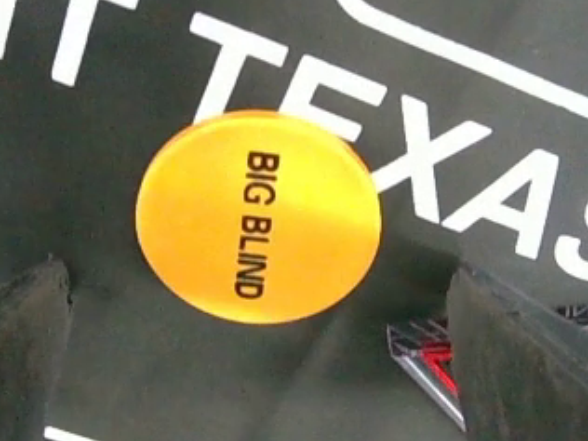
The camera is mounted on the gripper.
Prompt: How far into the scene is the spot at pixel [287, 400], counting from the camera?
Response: It's roughly 0.173 m from the lens.

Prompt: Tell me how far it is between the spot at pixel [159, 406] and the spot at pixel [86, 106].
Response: Somewhere around 0.078 m.

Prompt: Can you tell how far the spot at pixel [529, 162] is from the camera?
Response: 0.138 m.

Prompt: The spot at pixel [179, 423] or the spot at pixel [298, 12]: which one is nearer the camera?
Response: The spot at pixel [298, 12] is closer.

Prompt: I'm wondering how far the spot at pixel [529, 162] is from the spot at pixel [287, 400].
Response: Roughly 0.078 m in a straight line.

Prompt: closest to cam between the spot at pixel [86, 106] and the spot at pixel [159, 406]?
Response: Pretty sure it's the spot at pixel [86, 106].

